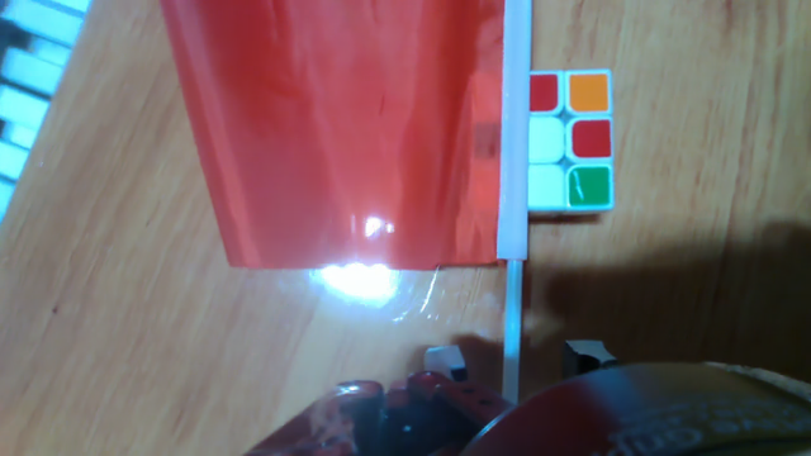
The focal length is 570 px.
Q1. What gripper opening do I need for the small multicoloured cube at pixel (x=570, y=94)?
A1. Roughly 3.2 cm

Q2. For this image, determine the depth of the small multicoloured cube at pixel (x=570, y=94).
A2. Roughly 22.2 cm

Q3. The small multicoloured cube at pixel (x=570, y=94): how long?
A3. Roughly 5.5 cm

